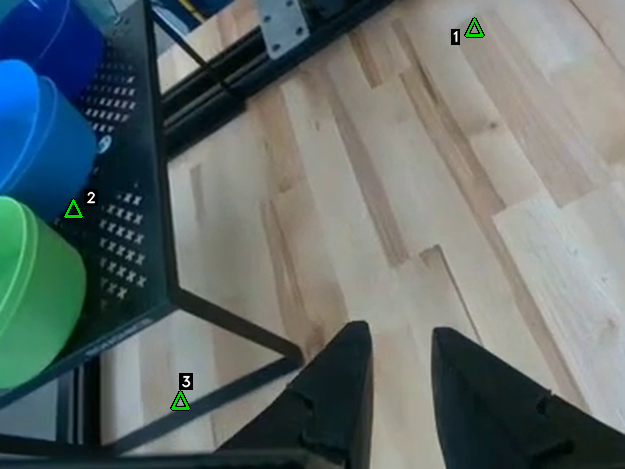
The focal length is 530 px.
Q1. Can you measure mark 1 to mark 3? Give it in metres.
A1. 0.421

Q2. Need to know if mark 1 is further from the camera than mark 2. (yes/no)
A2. Yes.

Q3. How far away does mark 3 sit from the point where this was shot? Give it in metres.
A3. 0.470

